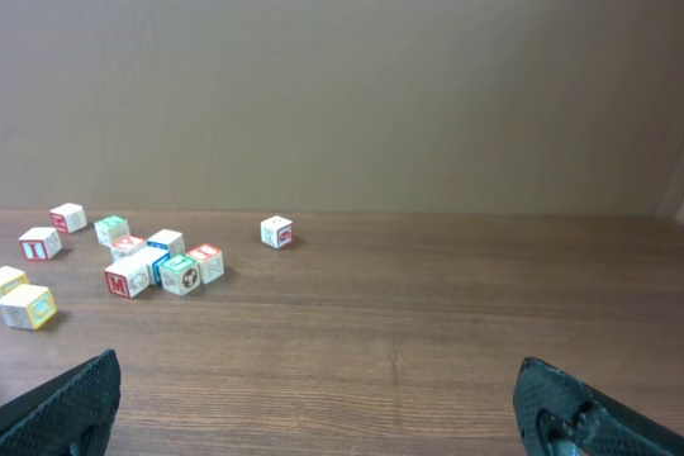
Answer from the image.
<question>If the image were rotated 180 degrees, which side of the green-sided wooden cube at [179, 267] would the yellow-sided cube at [27, 305] be on, left or right?</question>
<answer>right</answer>
<question>The green-sided wooden cube at [179, 267] never gets reached by a sideways scan starting at the image centre if the scan goes which way, left or right?</question>
<answer>right</answer>
